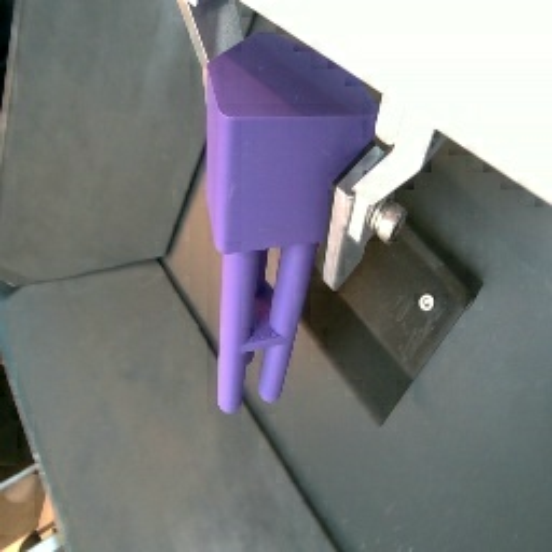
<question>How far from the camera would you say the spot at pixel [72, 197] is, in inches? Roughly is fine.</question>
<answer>Looks like 16 inches.</answer>
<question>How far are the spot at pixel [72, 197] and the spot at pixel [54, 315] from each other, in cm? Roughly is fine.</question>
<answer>The distance is about 12 centimetres.</answer>
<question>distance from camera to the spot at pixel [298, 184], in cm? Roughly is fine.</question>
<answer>I'd say 12 centimetres.</answer>
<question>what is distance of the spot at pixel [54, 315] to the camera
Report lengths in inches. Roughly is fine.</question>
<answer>Depth: 17 inches.</answer>
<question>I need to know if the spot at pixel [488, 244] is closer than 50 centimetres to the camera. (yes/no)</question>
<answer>Yes</answer>
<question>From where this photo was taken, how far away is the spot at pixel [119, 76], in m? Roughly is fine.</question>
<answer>The depth is 0.36 metres.</answer>
